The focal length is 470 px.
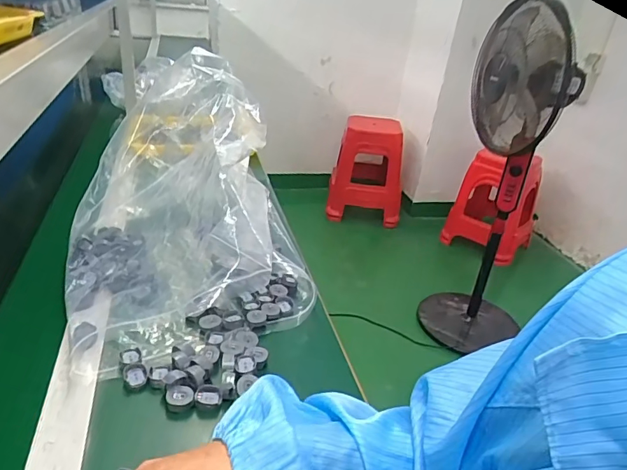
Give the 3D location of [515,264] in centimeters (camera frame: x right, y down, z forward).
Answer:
(95.6, 14.3, 226.9)

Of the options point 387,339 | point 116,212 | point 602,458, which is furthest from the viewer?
point 387,339

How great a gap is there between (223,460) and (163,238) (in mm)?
499

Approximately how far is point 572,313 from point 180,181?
26.66 inches

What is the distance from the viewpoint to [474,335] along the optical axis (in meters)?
1.717

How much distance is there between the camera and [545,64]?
50.72 inches

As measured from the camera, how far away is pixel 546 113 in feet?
4.702

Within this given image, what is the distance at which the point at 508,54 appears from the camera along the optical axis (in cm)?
135.1

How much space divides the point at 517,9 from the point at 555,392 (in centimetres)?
136.1

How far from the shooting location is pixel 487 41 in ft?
4.505

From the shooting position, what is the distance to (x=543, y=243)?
2.377 meters

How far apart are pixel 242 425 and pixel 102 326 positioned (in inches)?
10.73

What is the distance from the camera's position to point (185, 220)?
32.24 inches

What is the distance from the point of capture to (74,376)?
19.58 inches

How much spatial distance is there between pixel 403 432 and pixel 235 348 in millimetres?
228

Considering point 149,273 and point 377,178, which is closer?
point 149,273

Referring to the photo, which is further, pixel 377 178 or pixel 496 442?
pixel 377 178

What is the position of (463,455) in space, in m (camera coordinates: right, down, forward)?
(0.112, 0.165, 0.354)

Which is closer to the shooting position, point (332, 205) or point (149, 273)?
point (149, 273)

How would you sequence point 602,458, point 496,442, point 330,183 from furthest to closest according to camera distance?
point 330,183 → point 496,442 → point 602,458

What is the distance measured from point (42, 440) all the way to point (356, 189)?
80.91 inches

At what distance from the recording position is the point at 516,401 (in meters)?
0.306

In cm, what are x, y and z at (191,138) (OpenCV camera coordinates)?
(-22.1, -17.5, 83.6)
